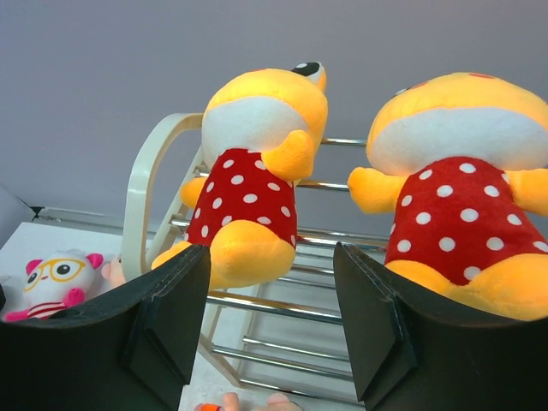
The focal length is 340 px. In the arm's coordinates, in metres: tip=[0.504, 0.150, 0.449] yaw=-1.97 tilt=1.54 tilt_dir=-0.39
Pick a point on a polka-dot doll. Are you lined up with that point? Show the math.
Polka-dot doll: at (263, 124)
Going straight down, the gripper lands at: (288, 323)
Error right in the image ≈ -0.005 m
Error up in the image ≈ 0.107 m
Image right, in the arm's axes = (cos(yaw), sin(yaw)) = (cos(-1.97), sin(-1.97)) = (-0.389, -0.921)
Image up, in the arm's axes = (-sin(yaw), cos(yaw)) = (0.921, -0.389)
Move = error right * image right + error up * image up = -0.005 * (-0.389, -0.921) + 0.107 * (0.921, -0.389) = (0.100, -0.037) m
Target = tip + move = (0.504, 0.150) + (0.100, -0.037) = (0.604, 0.113) m
Length of the move = sqrt(0.100^2 + (-0.037)^2) = 0.107 m
Lined up (within 0.02 m)? 0.107 >= 0.02, so no
